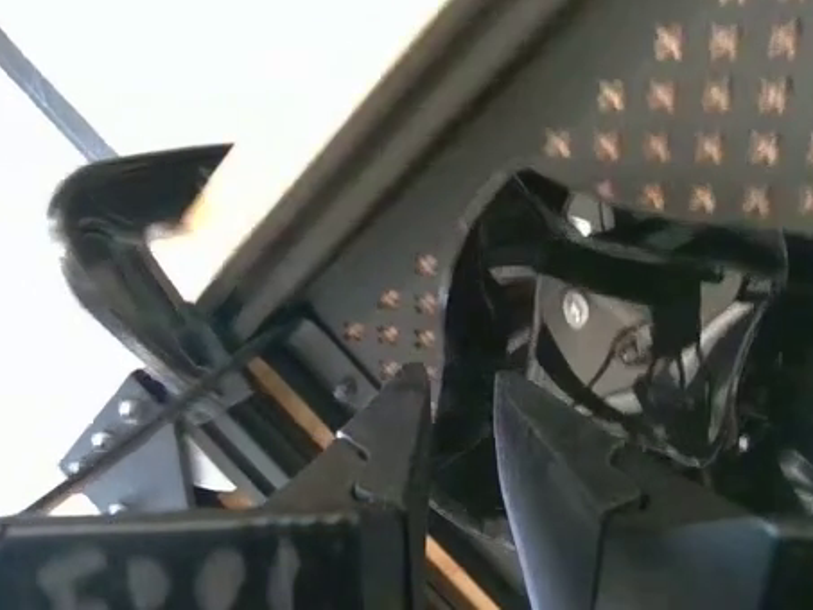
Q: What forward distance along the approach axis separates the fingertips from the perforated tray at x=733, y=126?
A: Something like 37 mm.
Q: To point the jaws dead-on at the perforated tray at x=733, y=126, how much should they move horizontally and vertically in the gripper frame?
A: It's 61 mm to the right and 46 mm up.
